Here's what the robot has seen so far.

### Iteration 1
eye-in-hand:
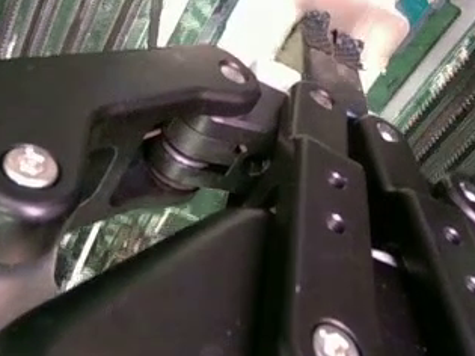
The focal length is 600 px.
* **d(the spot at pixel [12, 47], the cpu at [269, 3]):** 3 inches

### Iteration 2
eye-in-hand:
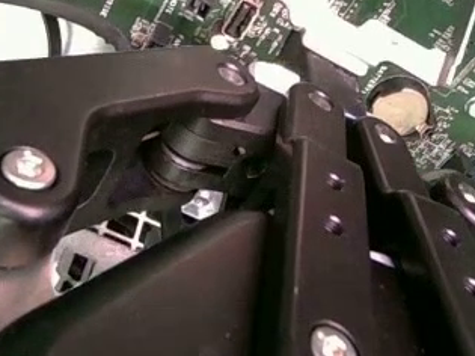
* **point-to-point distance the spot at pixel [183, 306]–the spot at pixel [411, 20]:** 6 inches
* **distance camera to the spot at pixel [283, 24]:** 7 inches
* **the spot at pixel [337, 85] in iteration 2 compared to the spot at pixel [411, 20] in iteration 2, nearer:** The spot at pixel [337, 85] in iteration 2
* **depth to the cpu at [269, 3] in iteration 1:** 6 inches
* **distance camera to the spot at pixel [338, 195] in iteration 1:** 4 inches
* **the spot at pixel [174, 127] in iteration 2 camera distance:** 4 inches
